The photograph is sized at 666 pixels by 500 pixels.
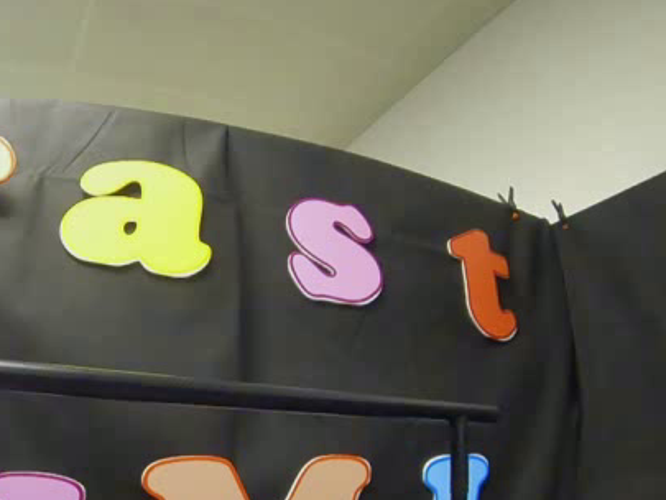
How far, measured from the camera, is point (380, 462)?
0.713 m

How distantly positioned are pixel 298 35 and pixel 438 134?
2.484 ft

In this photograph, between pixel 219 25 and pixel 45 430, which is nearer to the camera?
pixel 45 430

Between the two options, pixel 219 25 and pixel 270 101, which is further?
pixel 270 101

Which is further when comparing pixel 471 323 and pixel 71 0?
pixel 71 0

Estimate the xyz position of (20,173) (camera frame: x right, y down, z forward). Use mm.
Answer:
(-474, -161, 729)

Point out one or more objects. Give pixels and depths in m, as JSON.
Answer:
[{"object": "black rail", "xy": [106, 380], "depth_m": 0.239}]

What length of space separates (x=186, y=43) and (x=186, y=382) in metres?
2.308

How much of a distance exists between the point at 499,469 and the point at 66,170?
905mm

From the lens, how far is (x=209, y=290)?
748mm

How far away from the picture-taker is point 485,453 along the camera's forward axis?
81.1 centimetres

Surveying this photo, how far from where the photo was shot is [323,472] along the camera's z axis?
0.647 meters

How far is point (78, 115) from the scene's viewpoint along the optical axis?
33.77 inches

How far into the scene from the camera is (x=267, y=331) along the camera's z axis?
75.9 centimetres

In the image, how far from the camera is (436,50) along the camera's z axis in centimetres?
236.6

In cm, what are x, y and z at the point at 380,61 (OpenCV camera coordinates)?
(32.5, -102.3, 243.9)

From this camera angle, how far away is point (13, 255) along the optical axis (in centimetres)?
63.2

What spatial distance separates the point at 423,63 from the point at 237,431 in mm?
2322
